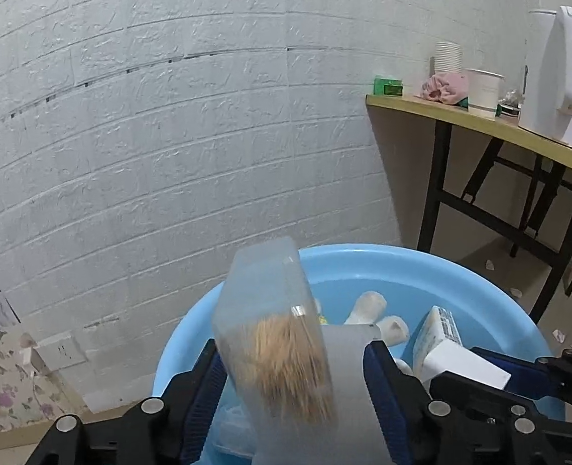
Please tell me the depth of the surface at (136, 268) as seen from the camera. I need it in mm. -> 567 mm
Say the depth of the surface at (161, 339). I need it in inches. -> 26.0 in
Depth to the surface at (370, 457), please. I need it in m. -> 0.087 m
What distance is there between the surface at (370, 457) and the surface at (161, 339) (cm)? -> 68.2 cm
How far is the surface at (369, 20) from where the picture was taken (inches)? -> 21.9 in
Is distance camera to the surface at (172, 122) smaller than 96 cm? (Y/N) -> Y
